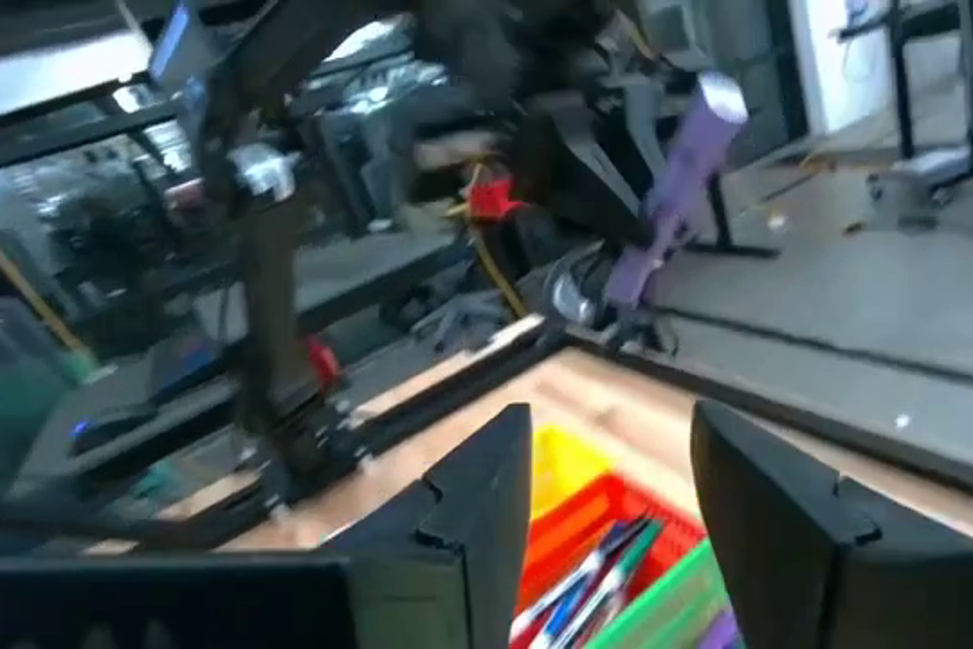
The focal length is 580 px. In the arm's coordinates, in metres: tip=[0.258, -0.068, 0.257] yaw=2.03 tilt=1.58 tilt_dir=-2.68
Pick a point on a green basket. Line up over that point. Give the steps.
Green basket: pixel (665, 621)
Going straight down, the gripper lands: below the image
Gap right in the image ≈ -0.030 m
Gap up in the image ≈ 0.164 m
Image right, in the arm's axes = (cos(yaw), sin(yaw)) = (cos(2.03), sin(2.03)) = (-0.443, 0.896)
Image up, in the arm's axes = (-sin(yaw), cos(yaw)) = (-0.896, -0.443)
Move = gap right × image right + gap up × image up = -0.030 × (-0.443, 0.896) + 0.164 × (-0.896, -0.443) = (-0.134, -0.100) m
Goal = tip + move = (0.258, -0.068) + (-0.134, -0.100) = (0.124, -0.168) m
Distance to move = √((-0.134)² + (-0.100)²) = 0.167 m
Lined up already (within 0.02 m)? 0.167 ≥ 0.02, so no
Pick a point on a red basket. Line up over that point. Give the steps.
Red basket: pixel (609, 502)
Going straight down, the gripper lands: below the image
Gap right in the image ≈ -0.055 m
Gap up in the image ≈ 0.279 m
Image right, in the arm's axes = (cos(yaw), sin(yaw)) = (cos(2.03), sin(2.03)) = (-0.443, 0.896)
Image up, in the arm's axes = (-sin(yaw), cos(yaw)) = (-0.896, -0.443)
Move = gap right × image right + gap up × image up = -0.055 × (-0.443, 0.896) + 0.279 × (-0.896, -0.443) = (-0.226, -0.173) m
Goal = tip + move = (0.258, -0.068) + (-0.226, -0.173) = (0.032, -0.241) m
Distance to move = √((-0.226)² + (-0.173)²) = 0.285 m
Lined up already (within 0.02 m)? 0.285 ≥ 0.02, so no
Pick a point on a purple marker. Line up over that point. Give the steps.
Purple marker: pixel (718, 110)
Going straight down, the gripper lands: below the image
Gap right in the image ≈ 0.066 m
Gap up in the image ≈ 0.144 m
Image right, in the arm's axes = (cos(yaw), sin(yaw)) = (cos(2.03), sin(2.03)) = (-0.443, 0.896)
Image up, in the arm's axes = (-sin(yaw), cos(yaw)) = (-0.896, -0.443)
Move = gap right × image right + gap up × image up = 0.066 × (-0.443, 0.896) + 0.144 × (-0.896, -0.443) = (-0.158, -0.005) m
Goal = tip + move = (0.258, -0.068) + (-0.158, -0.005) = (0.100, -0.073) m
Distance to move = √((-0.158)² + (-0.005)²) = 0.158 m
Lined up already (within 0.02 m)? 0.158 ≥ 0.02, so no
